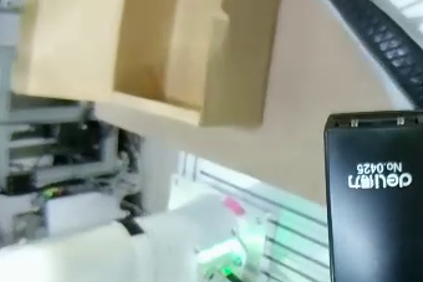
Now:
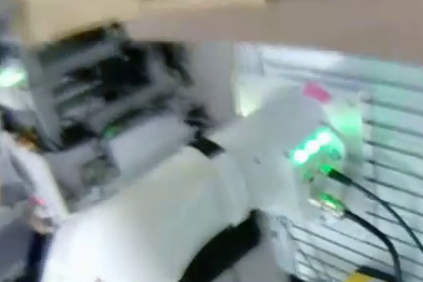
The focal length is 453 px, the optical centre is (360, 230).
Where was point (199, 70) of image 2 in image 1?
[144, 160]
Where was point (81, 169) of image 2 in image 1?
[15, 218]
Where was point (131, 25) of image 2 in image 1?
[98, 106]
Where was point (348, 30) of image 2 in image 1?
[260, 159]
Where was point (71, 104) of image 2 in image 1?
[23, 153]
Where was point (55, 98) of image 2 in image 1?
[11, 142]
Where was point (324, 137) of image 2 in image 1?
[230, 244]
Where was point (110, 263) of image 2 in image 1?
out of view
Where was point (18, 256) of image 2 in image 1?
out of view
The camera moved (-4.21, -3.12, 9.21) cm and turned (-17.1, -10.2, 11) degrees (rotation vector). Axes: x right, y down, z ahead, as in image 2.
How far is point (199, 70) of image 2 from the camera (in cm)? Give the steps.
In image 1: (144, 160)
Lens distortion: too large to triangulate
Estimated depth ≈ 190.2 cm
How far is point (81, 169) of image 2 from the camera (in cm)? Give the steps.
In image 1: (15, 218)
Lens distortion: too large to triangulate
Estimated depth ≈ 186.6 cm
